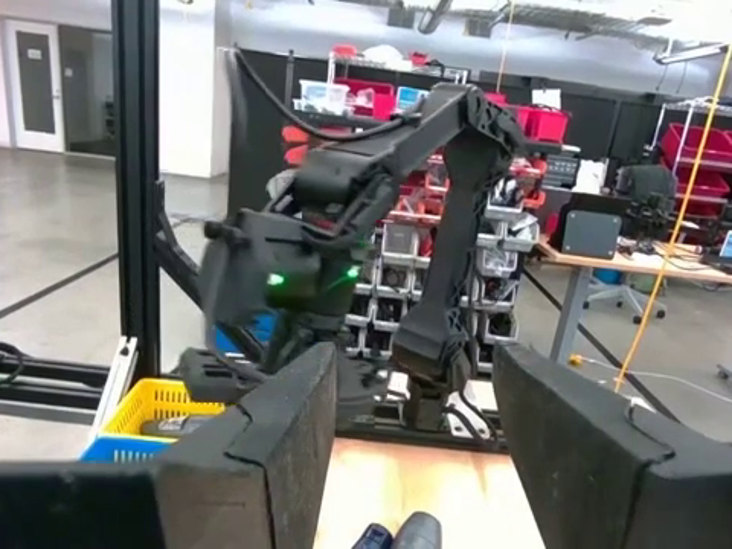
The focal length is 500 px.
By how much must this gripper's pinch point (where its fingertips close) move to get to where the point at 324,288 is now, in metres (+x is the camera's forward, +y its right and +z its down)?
(0.261, -0.042, -0.008)

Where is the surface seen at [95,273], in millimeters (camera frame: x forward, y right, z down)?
(3331, -1847, -5)

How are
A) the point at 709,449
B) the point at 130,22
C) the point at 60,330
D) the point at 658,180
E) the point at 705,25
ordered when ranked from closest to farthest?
the point at 709,449 → the point at 130,22 → the point at 60,330 → the point at 658,180 → the point at 705,25

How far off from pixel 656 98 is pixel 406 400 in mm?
5133

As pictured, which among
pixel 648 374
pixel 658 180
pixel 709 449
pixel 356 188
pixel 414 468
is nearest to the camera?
pixel 709 449

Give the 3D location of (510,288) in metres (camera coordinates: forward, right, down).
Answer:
(2.262, 0.662, 0.067)

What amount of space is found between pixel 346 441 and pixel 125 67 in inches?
19.13

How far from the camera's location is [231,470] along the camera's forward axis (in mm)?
52

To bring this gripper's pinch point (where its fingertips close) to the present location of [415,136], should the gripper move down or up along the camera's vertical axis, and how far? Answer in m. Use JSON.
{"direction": "up", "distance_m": 0.138}

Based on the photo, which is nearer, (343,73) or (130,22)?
(130,22)

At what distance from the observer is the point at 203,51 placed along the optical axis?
4898 millimetres

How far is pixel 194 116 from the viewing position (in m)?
5.064

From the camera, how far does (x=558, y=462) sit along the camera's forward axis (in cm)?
7.6

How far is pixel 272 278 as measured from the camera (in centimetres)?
32.3

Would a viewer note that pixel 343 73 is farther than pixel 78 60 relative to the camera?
No

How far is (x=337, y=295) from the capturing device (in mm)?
380

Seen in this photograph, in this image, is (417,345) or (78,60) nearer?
(417,345)

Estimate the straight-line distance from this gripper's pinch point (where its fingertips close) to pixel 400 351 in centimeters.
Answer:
49.2

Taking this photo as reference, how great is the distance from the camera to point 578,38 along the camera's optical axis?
4744 millimetres

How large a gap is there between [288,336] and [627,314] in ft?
13.079

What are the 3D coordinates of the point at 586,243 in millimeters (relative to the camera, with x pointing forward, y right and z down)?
(2149, 964, -136)

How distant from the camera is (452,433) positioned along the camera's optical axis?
633 mm

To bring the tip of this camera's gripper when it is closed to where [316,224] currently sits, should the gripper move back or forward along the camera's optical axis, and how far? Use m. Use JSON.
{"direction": "forward", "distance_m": 0.248}

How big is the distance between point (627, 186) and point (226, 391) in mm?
3835

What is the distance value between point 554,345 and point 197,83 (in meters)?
4.255

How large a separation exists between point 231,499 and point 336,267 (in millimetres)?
323

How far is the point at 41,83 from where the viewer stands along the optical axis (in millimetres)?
5239
